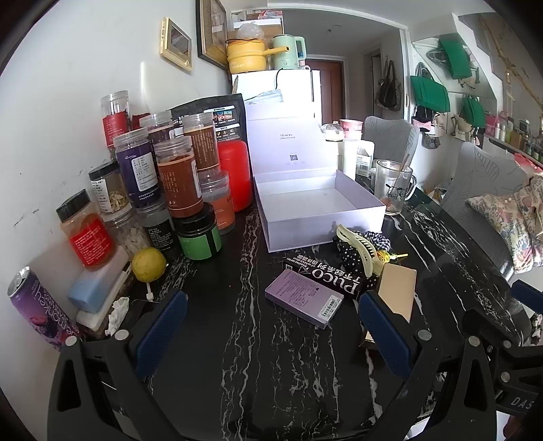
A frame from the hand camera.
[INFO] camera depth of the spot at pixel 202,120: 12.0 inches.
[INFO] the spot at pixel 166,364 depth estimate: 7.2 inches.
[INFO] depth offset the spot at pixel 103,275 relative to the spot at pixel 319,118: -34.7 inches.
